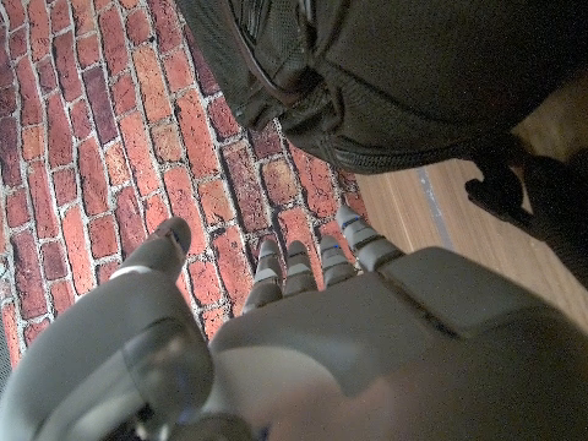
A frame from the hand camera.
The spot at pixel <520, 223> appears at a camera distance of 14 centimetres.
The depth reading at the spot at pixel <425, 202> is 31 centimetres.
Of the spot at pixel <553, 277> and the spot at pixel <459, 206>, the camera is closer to the spot at pixel <553, 277>.
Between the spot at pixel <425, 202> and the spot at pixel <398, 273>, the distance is 25 centimetres.
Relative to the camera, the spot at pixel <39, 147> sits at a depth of 60 centimetres.
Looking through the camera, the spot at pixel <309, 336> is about 7 centimetres away.
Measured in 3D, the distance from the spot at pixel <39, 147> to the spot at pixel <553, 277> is 90 centimetres.
